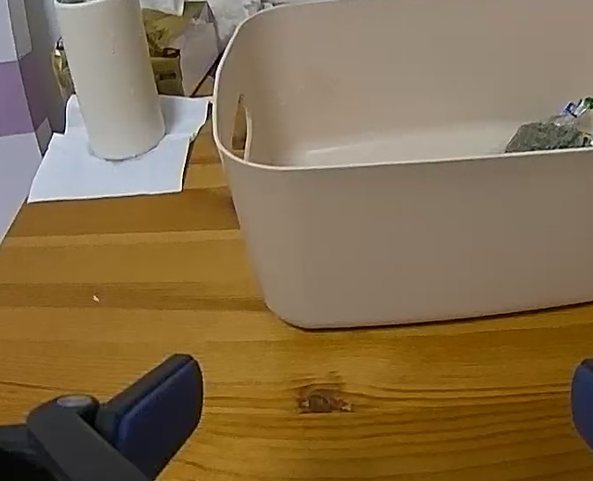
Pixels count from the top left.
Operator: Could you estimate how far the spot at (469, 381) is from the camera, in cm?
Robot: about 32.6 cm
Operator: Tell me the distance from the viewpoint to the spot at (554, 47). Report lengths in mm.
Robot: about 441 mm
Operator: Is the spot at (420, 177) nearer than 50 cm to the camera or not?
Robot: yes
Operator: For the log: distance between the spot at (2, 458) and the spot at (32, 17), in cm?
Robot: about 78.5 cm
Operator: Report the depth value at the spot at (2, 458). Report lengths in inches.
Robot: about 3.6 in
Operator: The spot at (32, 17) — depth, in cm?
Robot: about 75.0 cm
